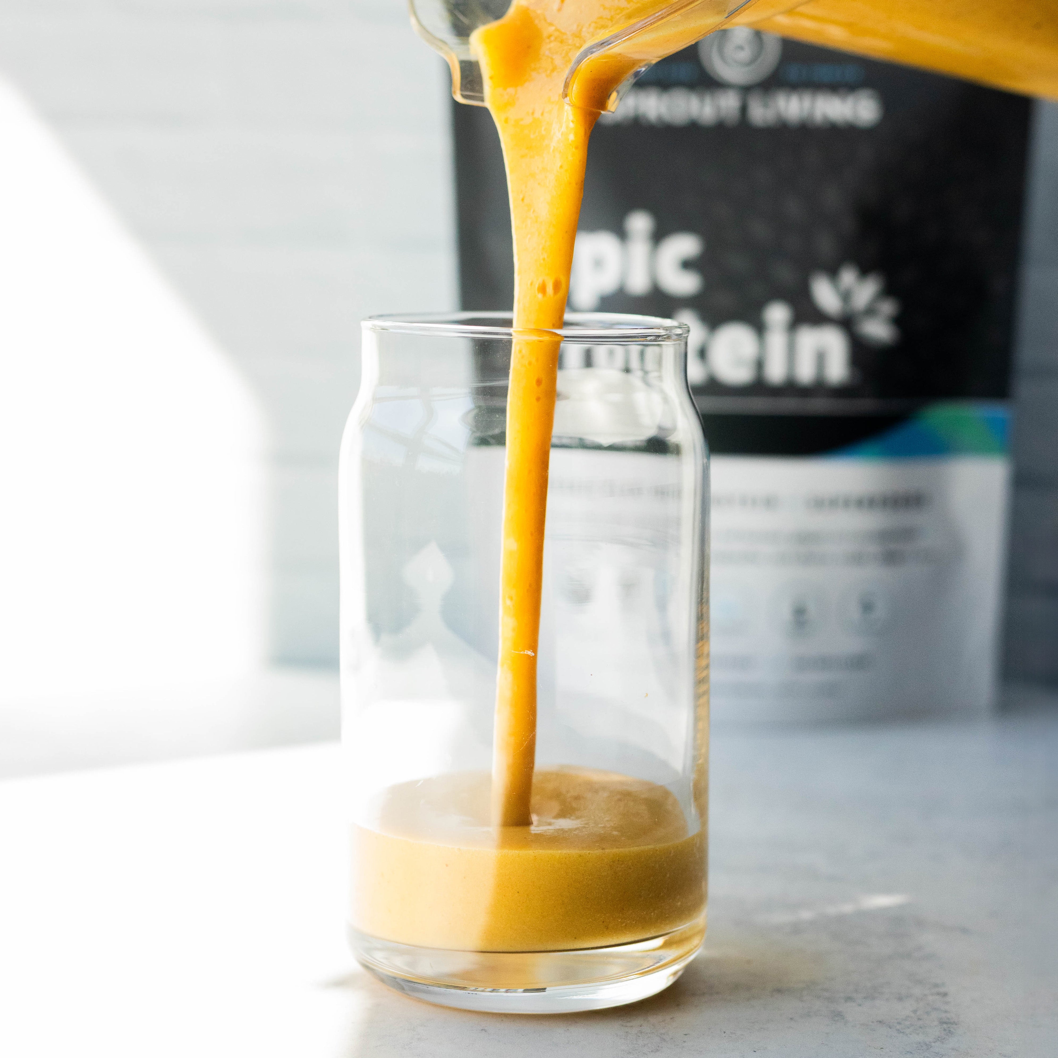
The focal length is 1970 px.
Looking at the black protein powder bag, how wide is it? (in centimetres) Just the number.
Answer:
20.6
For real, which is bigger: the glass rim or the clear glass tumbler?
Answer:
clear glass tumbler
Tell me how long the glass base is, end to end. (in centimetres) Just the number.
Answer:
6.2
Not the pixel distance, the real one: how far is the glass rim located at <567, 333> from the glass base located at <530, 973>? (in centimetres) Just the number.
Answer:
12.5
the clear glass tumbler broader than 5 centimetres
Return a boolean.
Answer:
True
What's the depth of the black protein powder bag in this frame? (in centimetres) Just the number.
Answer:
57.5
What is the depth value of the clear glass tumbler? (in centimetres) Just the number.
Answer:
40.7
